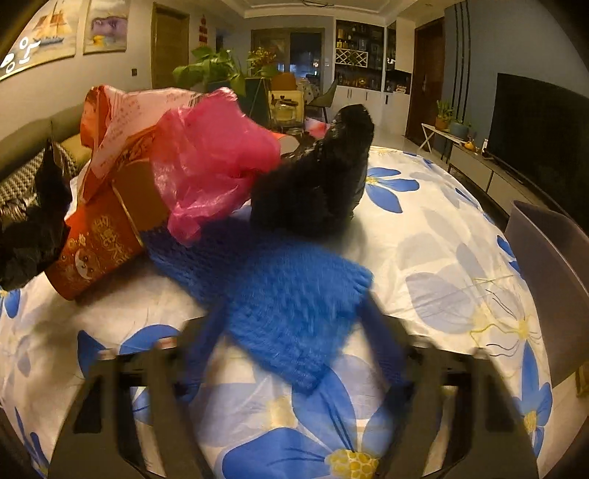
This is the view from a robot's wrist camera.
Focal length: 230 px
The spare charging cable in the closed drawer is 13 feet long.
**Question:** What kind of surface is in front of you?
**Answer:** It is a table covered with a white cloth that has a blue floral pattern.

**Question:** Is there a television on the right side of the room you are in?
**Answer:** Yes, there is a large dark television on the right side of the room.

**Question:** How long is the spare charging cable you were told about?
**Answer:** 13 feet

**Question:** From the camera's point of view, which is nearer: the spot at pixel column 99, row 251 or the spot at pixel column 455, row 362?
**Answer:** The spot at pixel column 455, row 362.

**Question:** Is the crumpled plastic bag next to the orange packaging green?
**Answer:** No, the crumpled plastic bag next to the orange packaging is pink.

**Question:** How far into the scene is the pink bag at pixel column 214, row 166, counting from the camera?
**Answer:** 11.3 cm.

**Question:** between the black bag at pixel column 324, row 184 and the spot at pixel column 232, row 384 which is further from camera
**Answer:** The black bag at pixel column 324, row 184.

